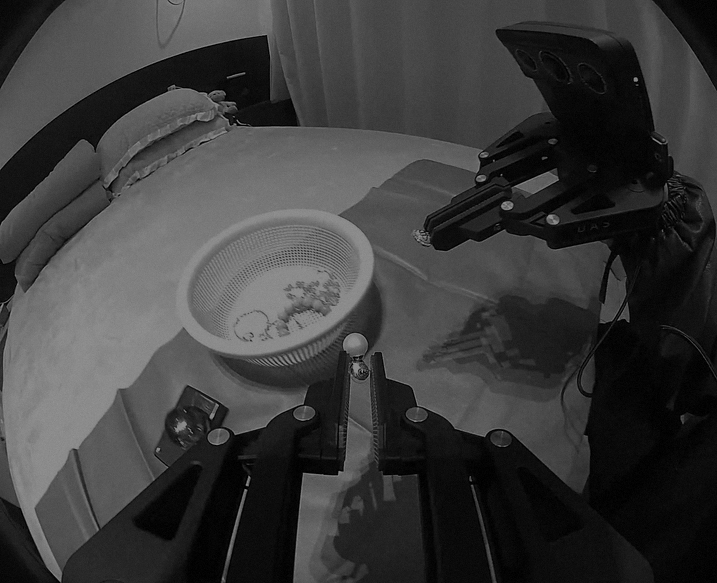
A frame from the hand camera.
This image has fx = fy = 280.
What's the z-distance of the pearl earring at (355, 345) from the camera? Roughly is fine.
about 12 cm

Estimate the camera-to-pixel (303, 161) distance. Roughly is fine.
about 62 cm

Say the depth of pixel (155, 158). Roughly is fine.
about 88 cm

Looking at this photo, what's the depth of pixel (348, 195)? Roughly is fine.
about 47 cm

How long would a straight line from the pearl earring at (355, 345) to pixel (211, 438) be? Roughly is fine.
about 7 cm

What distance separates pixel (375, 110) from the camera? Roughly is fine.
about 120 cm

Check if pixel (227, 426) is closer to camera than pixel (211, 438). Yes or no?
no

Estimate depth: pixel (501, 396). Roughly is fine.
about 22 cm

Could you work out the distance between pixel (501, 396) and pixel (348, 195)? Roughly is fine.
about 40 cm

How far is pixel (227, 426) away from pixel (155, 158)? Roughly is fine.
about 125 cm

